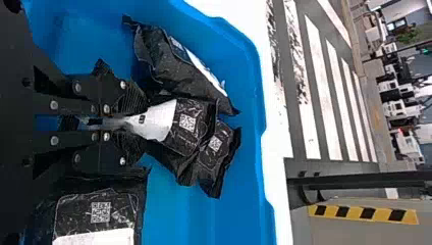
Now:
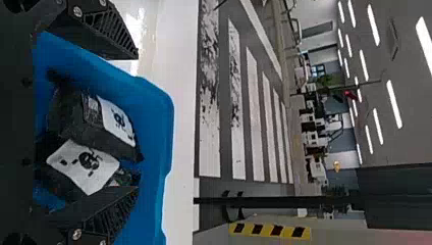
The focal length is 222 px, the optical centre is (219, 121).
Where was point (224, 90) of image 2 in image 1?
[287, 66]
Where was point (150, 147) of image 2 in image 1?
[238, 103]
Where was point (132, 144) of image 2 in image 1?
[224, 93]
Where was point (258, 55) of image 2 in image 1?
[319, 23]
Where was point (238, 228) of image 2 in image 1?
[320, 210]
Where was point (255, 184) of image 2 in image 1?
[332, 164]
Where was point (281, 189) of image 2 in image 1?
[363, 168]
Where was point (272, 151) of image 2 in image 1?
[348, 127]
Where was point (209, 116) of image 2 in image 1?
[274, 95]
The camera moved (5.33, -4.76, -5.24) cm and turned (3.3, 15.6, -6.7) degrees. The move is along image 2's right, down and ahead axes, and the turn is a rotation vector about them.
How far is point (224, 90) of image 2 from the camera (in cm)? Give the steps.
Match in image 1: (287, 66)
Lens distortion: small
Corrected for the turn = (287, 66) rotated by (-3.3, -15.6, 6.7) degrees = (229, 86)
Parallax in x = 229 − 224 = 5 px, too small to triangulate
Estimated depth ≈ 269.3 cm
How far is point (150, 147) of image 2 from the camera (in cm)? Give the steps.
Match in image 1: (238, 103)
Lens distortion: small
Corrected for the turn = (238, 103) rotated by (-3.3, -15.6, 6.7) degrees = (178, 115)
Parallax in y = 115 − 147 = -32 px
Pixels from centre = 115 − 121 = -6 px
Depth = (focal length × move down − pixels from centre × move ahead) ÷ parallax = (222 × (-4.76) − (-6) × (-5.24)) ÷ (-32) = (-1056.72 − 31.44) ÷ (-32) = -1088.16 ÷ (-32) = 34.0 cm
